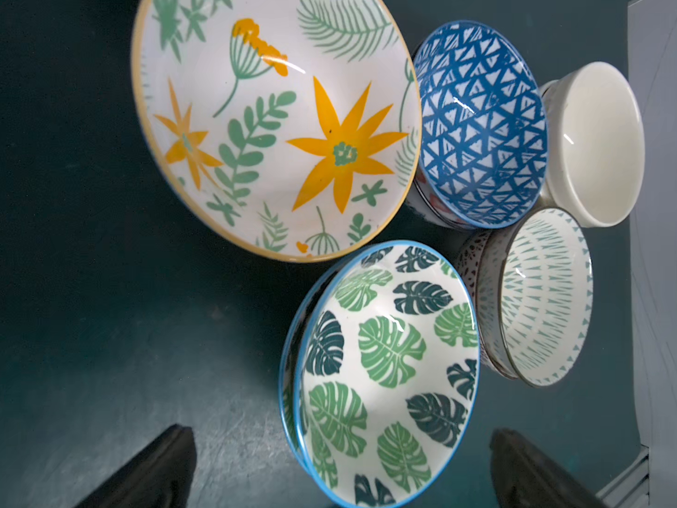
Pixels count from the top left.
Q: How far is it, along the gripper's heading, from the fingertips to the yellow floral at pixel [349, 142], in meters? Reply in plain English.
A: Along the gripper's pointing direction, the yellow floral at pixel [349, 142] lies ahead of the fingertips by 0.122 m.
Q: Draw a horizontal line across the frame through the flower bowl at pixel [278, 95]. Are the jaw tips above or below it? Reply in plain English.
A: In the frame, the jaw tips are below the flower bowl at pixel [278, 95].
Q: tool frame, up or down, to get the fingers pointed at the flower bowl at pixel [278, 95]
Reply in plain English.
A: In gripper coordinates, pointing straight at the flower bowl at pixel [278, 95] requires the gripper to move up.
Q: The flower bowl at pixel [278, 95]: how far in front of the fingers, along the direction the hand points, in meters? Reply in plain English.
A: Depth-wise, along the approach, the flower bowl at pixel [278, 95] lies in front of the fingers by 0.119 m.
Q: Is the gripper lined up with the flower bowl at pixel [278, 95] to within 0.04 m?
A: No
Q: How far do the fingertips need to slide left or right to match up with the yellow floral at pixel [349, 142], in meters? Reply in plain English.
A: In the left-right direction, the yellow floral at pixel [349, 142] is displaced from the claw by 0.003 m to the right.
